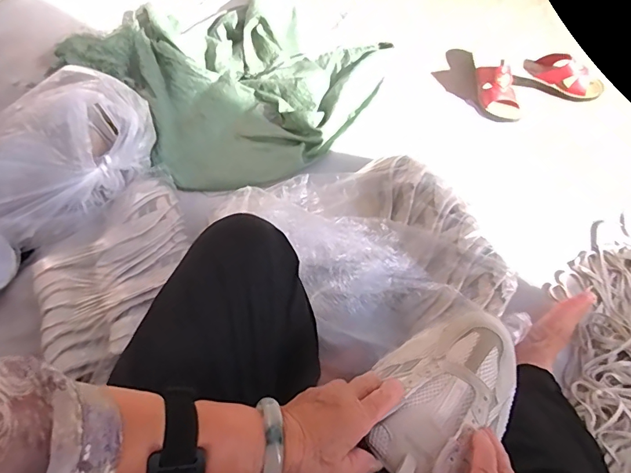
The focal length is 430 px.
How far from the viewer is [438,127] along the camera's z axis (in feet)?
3.415

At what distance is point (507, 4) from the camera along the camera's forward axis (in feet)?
4.042

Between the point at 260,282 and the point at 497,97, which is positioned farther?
the point at 497,97

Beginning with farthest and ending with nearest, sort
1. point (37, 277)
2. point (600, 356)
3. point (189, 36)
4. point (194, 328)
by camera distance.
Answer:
point (189, 36)
point (600, 356)
point (37, 277)
point (194, 328)

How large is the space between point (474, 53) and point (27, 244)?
3.692 ft

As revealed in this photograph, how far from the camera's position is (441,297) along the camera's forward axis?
0.746m

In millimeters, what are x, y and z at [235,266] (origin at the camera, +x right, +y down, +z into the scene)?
(-83, 31, 449)

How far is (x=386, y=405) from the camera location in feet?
1.182

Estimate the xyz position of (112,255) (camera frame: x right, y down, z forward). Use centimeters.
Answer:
(-33.5, 3.1, 71.6)

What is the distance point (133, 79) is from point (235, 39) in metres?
0.278

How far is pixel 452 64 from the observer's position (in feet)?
3.739

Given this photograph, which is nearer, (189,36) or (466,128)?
(466,128)

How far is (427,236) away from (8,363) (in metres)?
0.644

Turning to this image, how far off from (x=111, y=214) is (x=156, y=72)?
458mm

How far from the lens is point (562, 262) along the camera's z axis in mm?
891

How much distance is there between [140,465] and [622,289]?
0.920 m

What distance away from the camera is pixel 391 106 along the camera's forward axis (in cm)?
105.7

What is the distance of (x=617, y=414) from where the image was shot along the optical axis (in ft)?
2.282

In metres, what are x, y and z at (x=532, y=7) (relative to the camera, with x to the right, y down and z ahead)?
(0.609, -0.644, 1.218)

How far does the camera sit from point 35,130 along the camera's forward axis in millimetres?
700

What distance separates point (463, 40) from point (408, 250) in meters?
0.714

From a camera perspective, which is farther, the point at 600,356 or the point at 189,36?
the point at 189,36

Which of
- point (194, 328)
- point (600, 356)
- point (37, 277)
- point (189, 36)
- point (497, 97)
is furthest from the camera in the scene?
point (189, 36)
